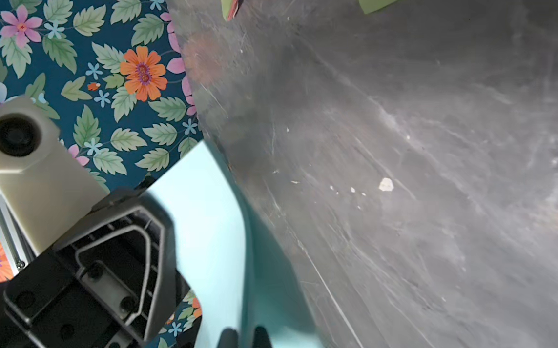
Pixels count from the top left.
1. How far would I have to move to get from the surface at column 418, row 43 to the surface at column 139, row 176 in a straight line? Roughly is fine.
63 cm
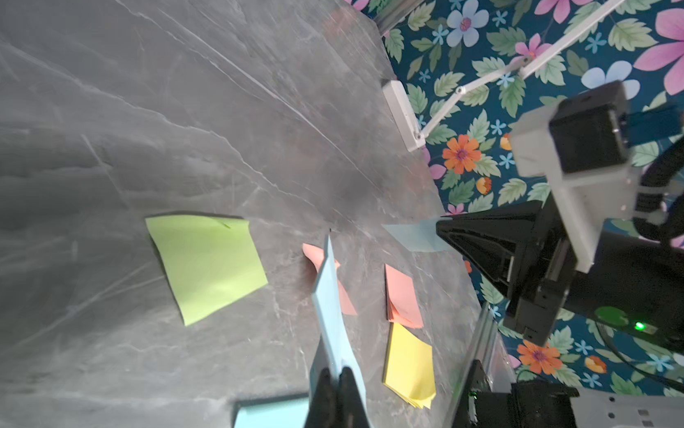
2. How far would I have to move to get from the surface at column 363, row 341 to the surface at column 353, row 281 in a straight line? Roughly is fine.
7 cm
